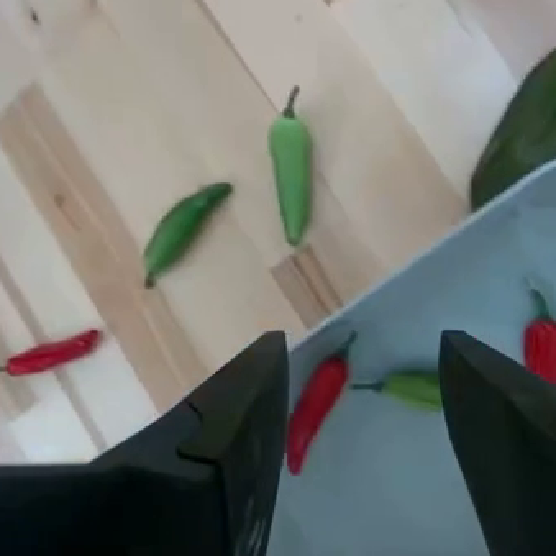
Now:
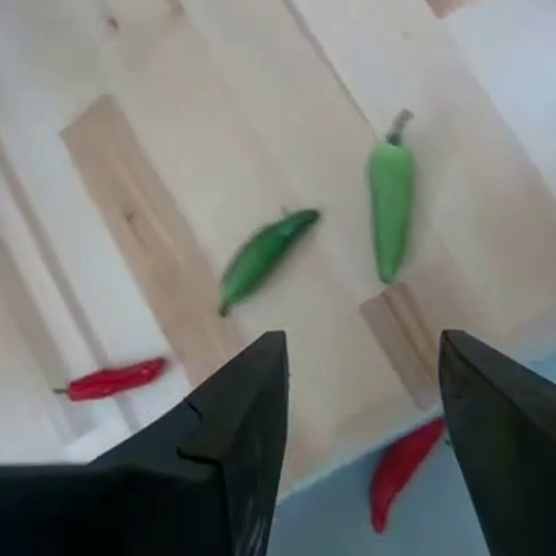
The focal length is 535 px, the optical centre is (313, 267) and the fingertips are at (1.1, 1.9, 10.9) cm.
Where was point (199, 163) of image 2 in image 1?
[120, 146]
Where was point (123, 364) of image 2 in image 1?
[60, 338]
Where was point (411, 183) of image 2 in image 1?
[309, 153]
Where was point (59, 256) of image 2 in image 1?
out of view
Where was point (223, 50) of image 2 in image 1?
[137, 38]
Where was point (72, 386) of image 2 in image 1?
[11, 362]
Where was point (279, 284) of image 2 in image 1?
[197, 254]
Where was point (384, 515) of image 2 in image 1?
[301, 457]
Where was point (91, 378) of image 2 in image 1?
[28, 353]
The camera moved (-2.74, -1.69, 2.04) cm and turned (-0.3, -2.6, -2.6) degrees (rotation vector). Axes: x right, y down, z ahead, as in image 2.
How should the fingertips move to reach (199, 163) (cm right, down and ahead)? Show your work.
In image 1: (120, 146)
Lens distortion: small
Corrected for the turn = (120, 146) rotated by (0.3, 2.6, 2.6) degrees = (152, 137)
Parallax in x = 152 − 199 = -47 px
Pixels from centre = 152 − 313 = -161 px
Depth = (focal length × move right − pixels from centre × move ahead) ÷ parallax = (535 × (-2.74) − (-161) × 2.04) ÷ (-47) = (-1465.9 − (-328.44)) ÷ (-47) = -1137.46 ÷ (-47) = 24.2 cm
Right of the camera = (x − centre x) × depth ÷ focal length = (199 − 313) × 24.2 ÷ 535 = -5.2 cm
Down from the camera = (y − centre y) × depth ÷ focal length = (163 − 267) × 24.2 ÷ 535 = -4.7 cm
Offset = (right, down, depth) − fingertips = (-5.2, -4.7, 24.2) − (1.1, 1.9, 10.9) = (-6.3, -6.6, 13.3) cm
Between the fingers? no
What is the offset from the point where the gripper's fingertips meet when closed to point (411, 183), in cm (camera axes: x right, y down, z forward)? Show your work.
In image 1: (309, 153)
Lens distortion: small
Corrected for the turn = (309, 153) rotated by (0.3, 2.6, 2.6) degrees = (339, 150)
Parallax in x = 339 − 411 = -72 px
Pixels from centre = 339 − 313 = 26 px
Depth = (focal length × move right − pixels from centre × move ahead) ÷ parallax = (535 × (-2.74) − 26 × 2.04) ÷ (-72) = (-1465.9 − 53.04) ÷ (-72) = -1518.94 ÷ (-72) = 21.1 cm
Right of the camera = (x − centre x) × depth ÷ focal length = (411 − 313) × 21.1 ÷ 535 = 3.9 cm
Down from the camera = (y − centre y) × depth ÷ focal length = (183 − 267) × 21.1 ÷ 535 = -3.3 cm
Offset = (right, down, depth) − fingertips = (3.9, -3.3, 21.1) − (1.1, 1.9, 10.9) = (2.8, -5.2, 10.2) cm
Between the fingers? no
